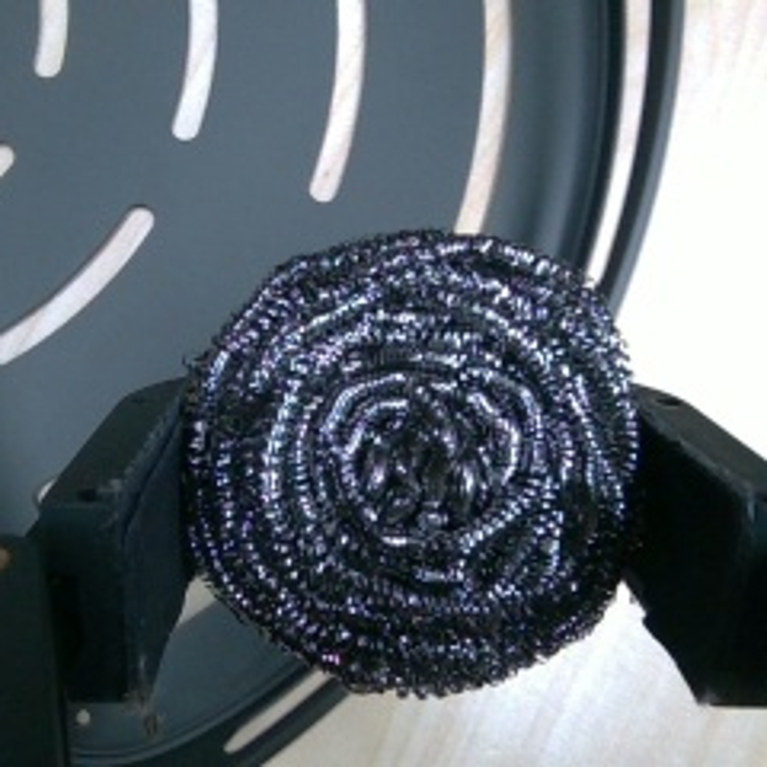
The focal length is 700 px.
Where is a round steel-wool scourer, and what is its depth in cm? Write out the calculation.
Position in the image: (413, 410)
Endpoints: (412, 234), (412, 691)
Span in the image = 691 - 234 = 457 px
Physical span ~ 5.2 cm
Distance from the camera = focal length * physical span / span in the image = 700 * 5.2 / 457 = 8.0 cm
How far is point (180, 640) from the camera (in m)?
0.177
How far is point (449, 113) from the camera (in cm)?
18.8
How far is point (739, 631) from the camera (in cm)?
7.1
